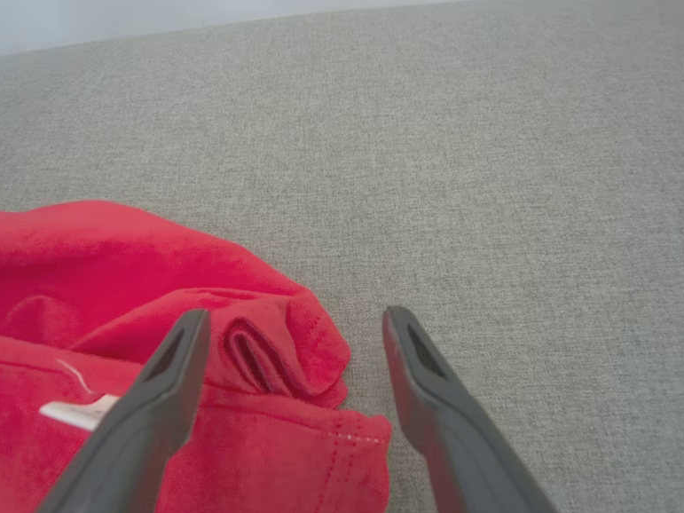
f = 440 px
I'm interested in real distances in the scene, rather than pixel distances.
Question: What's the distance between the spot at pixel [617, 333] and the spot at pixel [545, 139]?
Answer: I'd say 11.2 centimeters.

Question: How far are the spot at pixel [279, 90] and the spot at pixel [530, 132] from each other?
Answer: That's roughly 14.7 centimeters.

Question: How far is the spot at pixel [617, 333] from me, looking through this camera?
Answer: About 17.1 centimeters from the camera.

